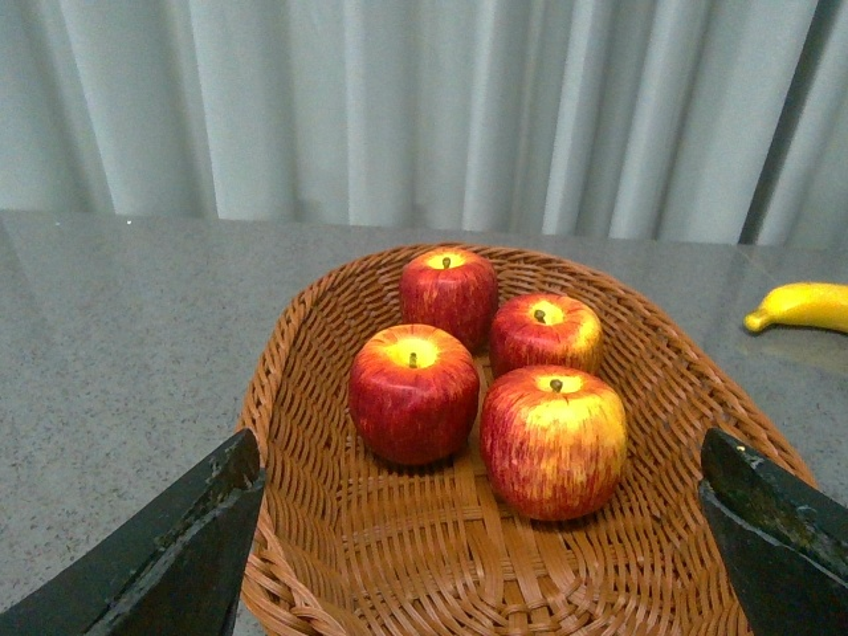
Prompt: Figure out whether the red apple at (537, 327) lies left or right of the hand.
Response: right

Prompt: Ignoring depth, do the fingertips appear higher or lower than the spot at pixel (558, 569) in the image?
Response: higher

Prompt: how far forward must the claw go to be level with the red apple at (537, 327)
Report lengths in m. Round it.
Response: 0.19 metres

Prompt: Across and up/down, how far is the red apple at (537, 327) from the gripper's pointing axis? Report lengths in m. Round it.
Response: right 0.06 metres / down 0.08 metres

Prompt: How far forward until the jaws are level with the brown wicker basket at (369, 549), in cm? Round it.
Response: 8 centimetres

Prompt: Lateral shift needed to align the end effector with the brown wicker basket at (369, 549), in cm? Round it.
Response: left 3 centimetres

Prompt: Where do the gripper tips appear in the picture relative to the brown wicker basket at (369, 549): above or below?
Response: above

